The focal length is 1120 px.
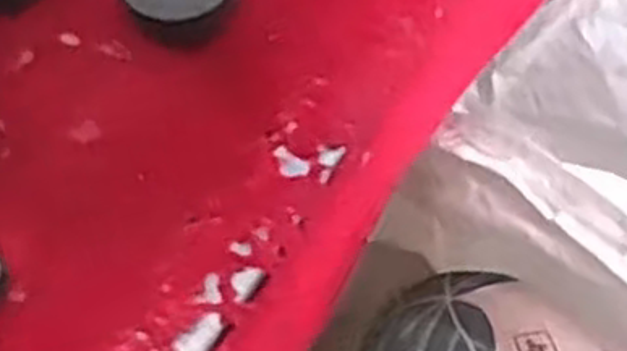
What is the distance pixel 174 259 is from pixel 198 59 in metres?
0.063

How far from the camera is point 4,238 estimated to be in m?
0.295

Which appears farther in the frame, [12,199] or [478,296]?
[478,296]

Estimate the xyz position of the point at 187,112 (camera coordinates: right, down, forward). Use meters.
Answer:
(-0.035, -0.018, 0.312)

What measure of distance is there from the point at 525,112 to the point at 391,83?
1.000 ft

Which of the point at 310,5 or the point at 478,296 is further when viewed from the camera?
the point at 478,296

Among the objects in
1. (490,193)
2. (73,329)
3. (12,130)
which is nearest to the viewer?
(73,329)

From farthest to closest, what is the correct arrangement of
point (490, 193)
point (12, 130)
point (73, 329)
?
point (490, 193) → point (12, 130) → point (73, 329)

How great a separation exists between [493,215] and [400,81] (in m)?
0.107

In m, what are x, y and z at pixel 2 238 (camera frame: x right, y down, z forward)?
(-0.082, 0.017, 0.295)

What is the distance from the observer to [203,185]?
29.9 cm

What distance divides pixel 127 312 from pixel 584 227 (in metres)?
0.174

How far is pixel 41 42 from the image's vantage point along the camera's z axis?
327 mm

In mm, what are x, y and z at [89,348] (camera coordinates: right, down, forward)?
(-55, 43, 278)

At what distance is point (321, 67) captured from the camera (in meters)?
0.309

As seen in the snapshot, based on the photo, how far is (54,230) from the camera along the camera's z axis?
0.297 m

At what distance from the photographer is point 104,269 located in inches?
11.41

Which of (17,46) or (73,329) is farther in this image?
(17,46)

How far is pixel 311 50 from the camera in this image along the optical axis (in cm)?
31.3

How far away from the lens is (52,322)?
0.930 ft

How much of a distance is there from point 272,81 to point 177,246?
2.16 inches

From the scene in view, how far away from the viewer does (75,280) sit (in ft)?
0.948
